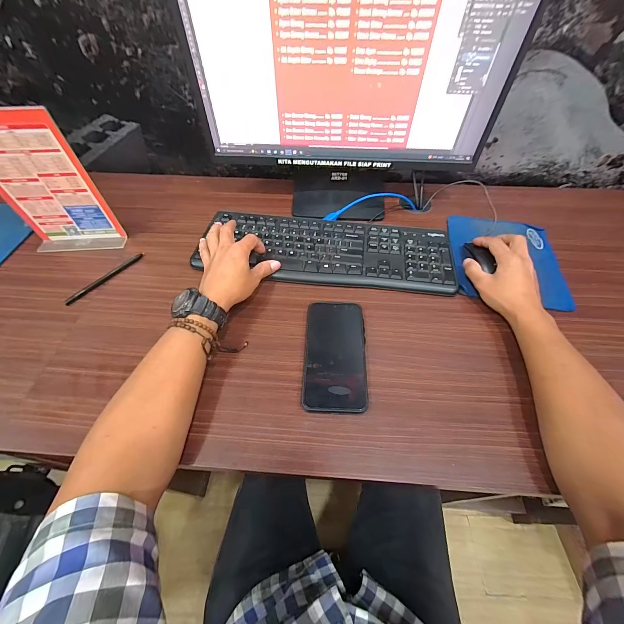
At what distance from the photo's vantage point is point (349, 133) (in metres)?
0.501

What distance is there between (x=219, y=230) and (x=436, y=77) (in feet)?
1.342

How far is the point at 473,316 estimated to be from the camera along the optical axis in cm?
42.7

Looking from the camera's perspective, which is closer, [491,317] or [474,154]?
[491,317]

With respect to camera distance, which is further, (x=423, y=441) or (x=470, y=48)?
(x=470, y=48)

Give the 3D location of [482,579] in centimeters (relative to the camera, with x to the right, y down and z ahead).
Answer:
(50.0, 78.7, 83.0)

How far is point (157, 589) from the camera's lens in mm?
211

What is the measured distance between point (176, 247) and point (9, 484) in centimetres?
56.1

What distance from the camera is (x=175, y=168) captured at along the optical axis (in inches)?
28.08

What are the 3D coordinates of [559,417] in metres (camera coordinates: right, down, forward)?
(0.267, 0.114, 0.305)

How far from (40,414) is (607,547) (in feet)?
1.932

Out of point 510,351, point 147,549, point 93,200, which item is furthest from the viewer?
point 93,200

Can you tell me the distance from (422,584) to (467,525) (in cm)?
62.0

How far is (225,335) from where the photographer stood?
0.408 meters

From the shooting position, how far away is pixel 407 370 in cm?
37.7

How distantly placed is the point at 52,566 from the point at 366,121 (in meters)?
0.643

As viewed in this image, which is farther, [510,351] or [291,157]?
[291,157]

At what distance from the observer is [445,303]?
0.440 meters

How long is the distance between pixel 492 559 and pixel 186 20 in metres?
1.441

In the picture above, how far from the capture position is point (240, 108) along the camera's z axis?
0.485m

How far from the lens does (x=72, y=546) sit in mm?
208

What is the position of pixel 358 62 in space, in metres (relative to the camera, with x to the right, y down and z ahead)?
(0.069, -0.375, 0.426)

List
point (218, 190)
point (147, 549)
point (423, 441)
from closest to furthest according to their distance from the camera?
point (147, 549) → point (423, 441) → point (218, 190)
